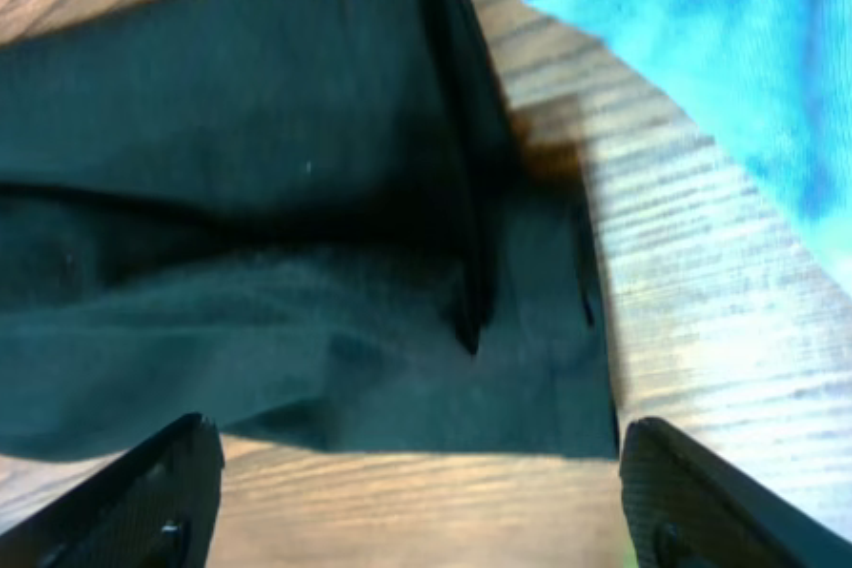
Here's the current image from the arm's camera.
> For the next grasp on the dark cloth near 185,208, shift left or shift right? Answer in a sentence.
The side of the gripper that the dark cloth near 185,208 is on is the left.
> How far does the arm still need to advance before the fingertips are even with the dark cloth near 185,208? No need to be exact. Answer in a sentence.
To be level with the dark cloth near 185,208, the gripper must still advance 11 centimetres.
